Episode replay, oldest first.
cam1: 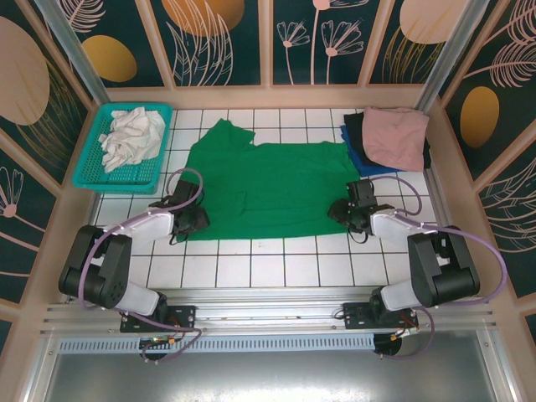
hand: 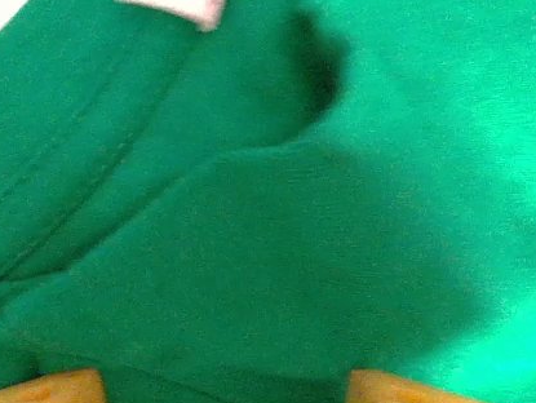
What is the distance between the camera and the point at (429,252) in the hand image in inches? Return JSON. {"result_in": 3.8}
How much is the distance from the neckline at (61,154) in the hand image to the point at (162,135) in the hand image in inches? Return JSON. {"result_in": 0.7}
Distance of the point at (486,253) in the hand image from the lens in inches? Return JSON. {"result_in": 3.9}
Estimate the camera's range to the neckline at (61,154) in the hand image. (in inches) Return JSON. {"result_in": 3.4}
